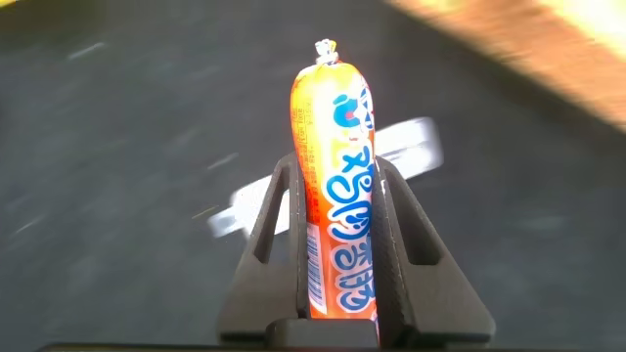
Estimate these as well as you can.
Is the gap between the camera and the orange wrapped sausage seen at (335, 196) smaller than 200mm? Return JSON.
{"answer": true}
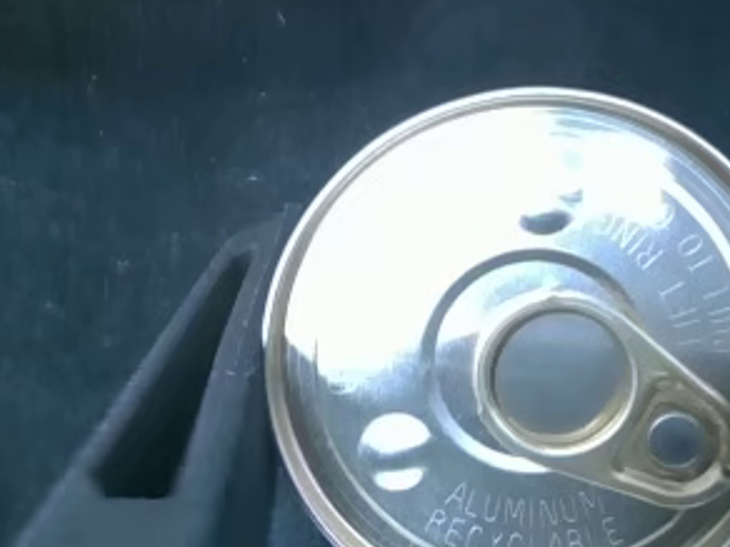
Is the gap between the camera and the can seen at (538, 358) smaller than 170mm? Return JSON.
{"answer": true}
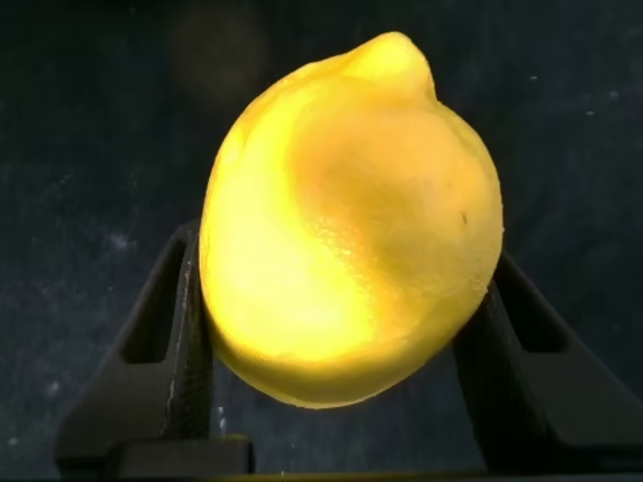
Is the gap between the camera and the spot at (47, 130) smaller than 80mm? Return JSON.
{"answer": false}
